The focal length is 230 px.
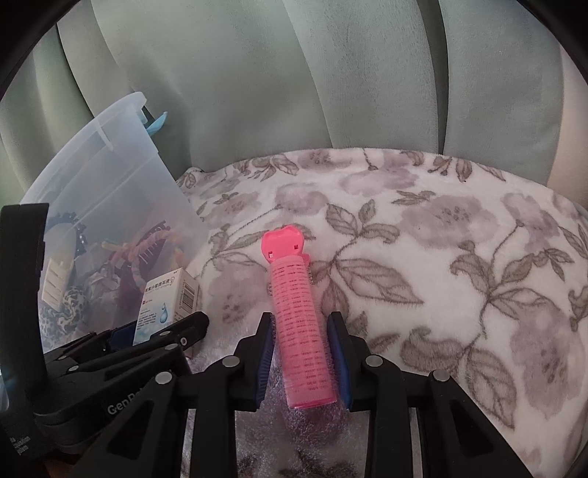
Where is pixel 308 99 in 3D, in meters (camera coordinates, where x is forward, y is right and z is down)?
(0.189, 0.011, -0.163)

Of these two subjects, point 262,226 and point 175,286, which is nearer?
point 175,286

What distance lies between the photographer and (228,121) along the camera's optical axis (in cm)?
24.3

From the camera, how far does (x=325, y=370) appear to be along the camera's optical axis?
9.7cm

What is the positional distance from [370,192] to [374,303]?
10.3 centimetres

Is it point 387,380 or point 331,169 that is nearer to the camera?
point 387,380

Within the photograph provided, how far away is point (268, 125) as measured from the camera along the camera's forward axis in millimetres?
239

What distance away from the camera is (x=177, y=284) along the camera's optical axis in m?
0.156

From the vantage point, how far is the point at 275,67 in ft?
0.544

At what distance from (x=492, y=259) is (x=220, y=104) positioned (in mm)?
308

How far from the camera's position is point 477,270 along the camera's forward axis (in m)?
0.106

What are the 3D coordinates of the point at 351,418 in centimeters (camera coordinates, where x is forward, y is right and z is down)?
(8.7, 2.6, 7.6)

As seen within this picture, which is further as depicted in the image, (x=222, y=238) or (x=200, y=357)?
(x=222, y=238)

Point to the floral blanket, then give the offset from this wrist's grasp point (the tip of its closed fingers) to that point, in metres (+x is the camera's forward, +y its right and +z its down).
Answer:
(459, 257), offset (-0.013, 0.101, -0.037)

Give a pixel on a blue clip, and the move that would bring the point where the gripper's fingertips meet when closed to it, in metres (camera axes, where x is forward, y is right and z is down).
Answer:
(156, 123), offset (0.044, -0.150, -0.179)

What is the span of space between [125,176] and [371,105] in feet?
0.696

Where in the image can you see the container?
(107, 177)

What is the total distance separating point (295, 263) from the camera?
0.440 feet

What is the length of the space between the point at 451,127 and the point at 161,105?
1.158ft

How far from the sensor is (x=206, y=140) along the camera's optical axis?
285 millimetres

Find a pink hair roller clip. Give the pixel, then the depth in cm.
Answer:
(298, 320), 10.9 cm
